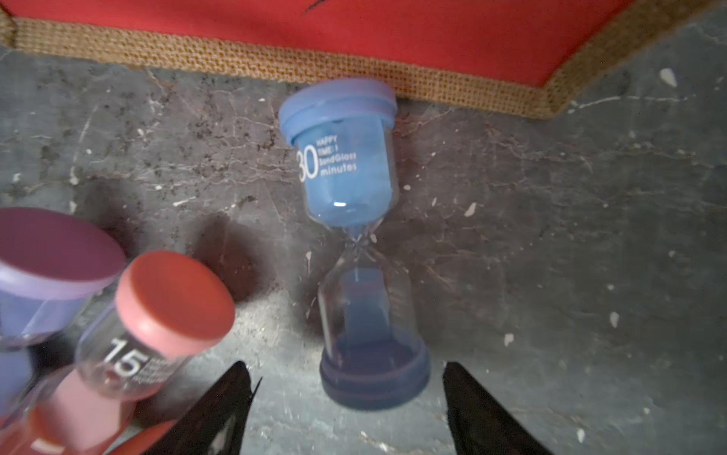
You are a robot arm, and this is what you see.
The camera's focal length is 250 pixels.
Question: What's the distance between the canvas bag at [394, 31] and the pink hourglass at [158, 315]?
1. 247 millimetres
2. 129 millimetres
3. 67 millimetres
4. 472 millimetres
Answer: 2

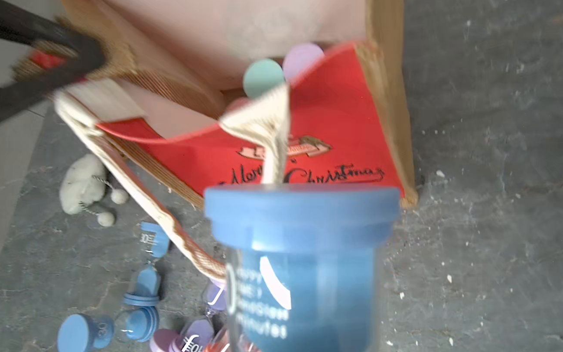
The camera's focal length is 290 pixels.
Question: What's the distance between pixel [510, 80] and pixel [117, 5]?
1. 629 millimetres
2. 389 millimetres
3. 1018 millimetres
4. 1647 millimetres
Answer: 2

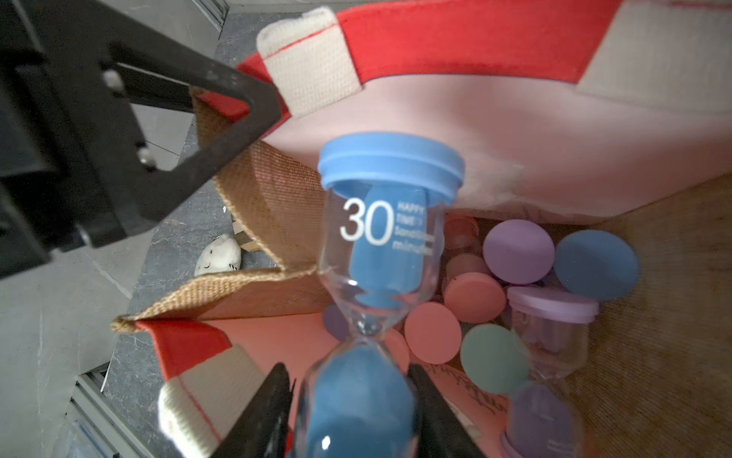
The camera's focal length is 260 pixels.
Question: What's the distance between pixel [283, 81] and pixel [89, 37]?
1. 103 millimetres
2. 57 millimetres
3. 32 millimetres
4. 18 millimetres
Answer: 2

